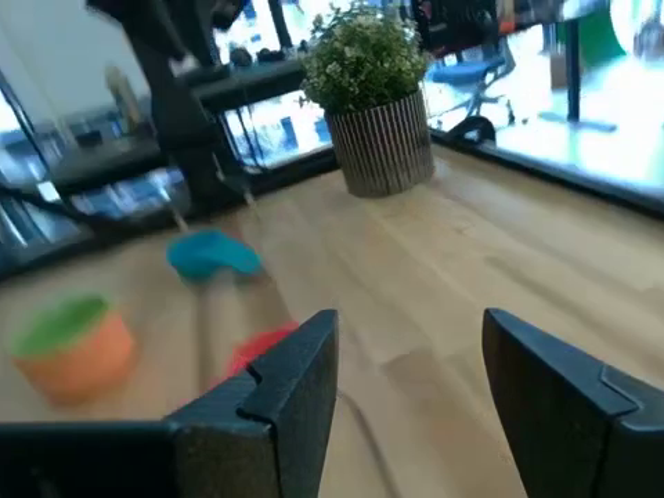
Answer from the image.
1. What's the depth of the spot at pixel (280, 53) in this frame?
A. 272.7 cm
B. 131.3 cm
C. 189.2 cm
B
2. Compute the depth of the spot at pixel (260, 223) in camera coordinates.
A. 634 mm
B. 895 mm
A
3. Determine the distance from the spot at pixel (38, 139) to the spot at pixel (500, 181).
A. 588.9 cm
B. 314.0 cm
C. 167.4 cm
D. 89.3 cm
B
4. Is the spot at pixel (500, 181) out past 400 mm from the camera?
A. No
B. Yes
B
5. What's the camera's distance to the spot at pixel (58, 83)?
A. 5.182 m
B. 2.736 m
B
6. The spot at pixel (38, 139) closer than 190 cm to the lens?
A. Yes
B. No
B
